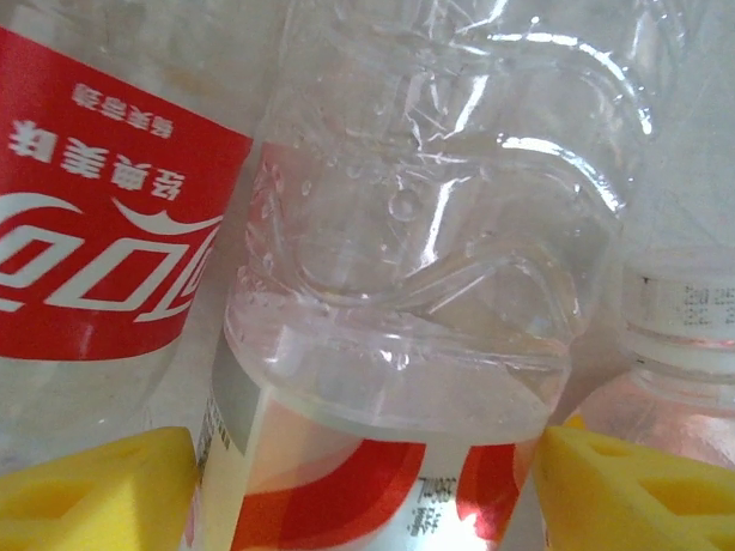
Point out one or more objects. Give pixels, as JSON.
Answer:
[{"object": "clear bottle", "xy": [427, 286]}, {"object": "Coca-Cola bottle", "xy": [86, 242]}]

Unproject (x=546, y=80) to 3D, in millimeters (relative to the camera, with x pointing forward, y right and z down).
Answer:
(121, 46, -50)

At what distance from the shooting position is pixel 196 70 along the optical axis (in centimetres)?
11.7

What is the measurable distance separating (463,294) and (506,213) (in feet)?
0.082

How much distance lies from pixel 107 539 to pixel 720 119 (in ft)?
0.528

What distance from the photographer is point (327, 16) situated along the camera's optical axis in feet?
0.382

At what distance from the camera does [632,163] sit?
12.5 cm

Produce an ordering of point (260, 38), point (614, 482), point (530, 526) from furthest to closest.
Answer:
point (530, 526) > point (260, 38) > point (614, 482)

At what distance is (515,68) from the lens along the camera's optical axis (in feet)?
0.396

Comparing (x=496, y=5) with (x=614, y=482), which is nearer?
(x=614, y=482)

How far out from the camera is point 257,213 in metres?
0.128

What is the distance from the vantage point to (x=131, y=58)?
0.379 ft

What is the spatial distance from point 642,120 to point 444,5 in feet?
0.195

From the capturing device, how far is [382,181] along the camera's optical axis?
127 millimetres

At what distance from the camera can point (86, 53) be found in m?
0.115

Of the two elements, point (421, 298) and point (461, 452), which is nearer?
point (461, 452)

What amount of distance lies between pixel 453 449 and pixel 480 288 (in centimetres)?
6.7

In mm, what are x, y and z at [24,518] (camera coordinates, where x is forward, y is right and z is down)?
(62, -46, 33)
